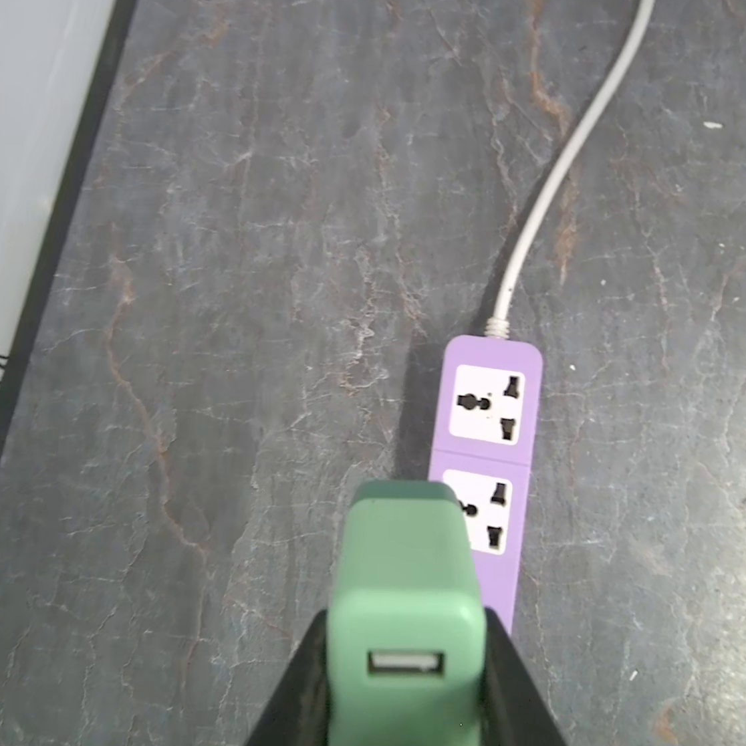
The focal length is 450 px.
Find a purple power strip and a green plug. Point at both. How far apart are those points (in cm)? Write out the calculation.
Purple power strip: pixel (488, 392), depth: about 22.3 cm
Green plug: pixel (404, 617), depth: about 7.0 cm
Offset in the image plane: about 4.9 cm
Depth offset = 22.3 - 7.0 = 15.3 cm
Straight-line distance = sqrt(offset in the image plane^2 + depth offset^2) = sqrt(4.9^2 + 15.3^2) = 16.1 cm
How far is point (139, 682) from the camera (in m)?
0.28
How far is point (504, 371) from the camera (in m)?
0.22
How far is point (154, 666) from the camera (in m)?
0.27
